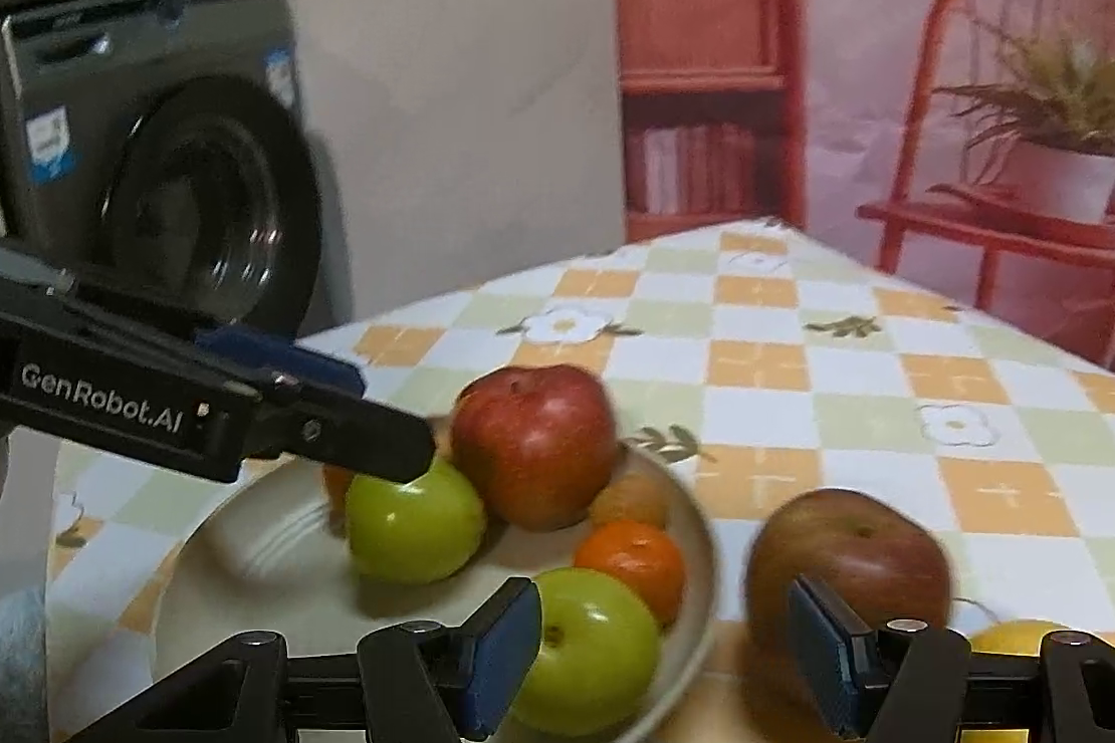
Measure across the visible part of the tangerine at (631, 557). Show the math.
Real span: about 3.4 cm
Edges: (592, 530), (682, 592)
Span in the image = sqrt((682 - 592)^2 + (592 - 530)^2) = 109 px
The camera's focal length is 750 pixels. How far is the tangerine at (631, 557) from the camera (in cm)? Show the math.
Distance = focal length * real span / span in the image = 750 * 3.4 / 109 = 23.4 cm
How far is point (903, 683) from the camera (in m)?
0.082
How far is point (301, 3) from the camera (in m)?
1.035
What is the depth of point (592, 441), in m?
0.253
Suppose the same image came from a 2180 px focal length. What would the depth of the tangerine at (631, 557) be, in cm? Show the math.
Distance = focal length * real span / span in the image = 2180 * 3.4 / 109 = 68.0 cm
